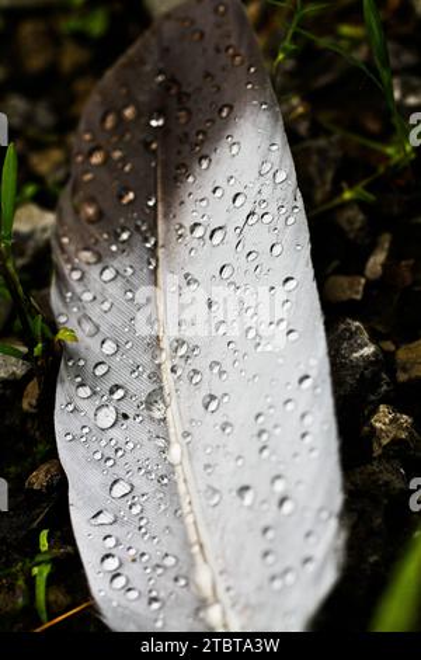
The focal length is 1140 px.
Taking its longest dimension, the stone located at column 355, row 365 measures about 0.5 inches.
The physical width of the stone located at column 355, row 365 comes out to 0.3 inches.
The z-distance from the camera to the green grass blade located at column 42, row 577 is 6.0 inches.
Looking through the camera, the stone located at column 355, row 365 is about 6.4 inches away.
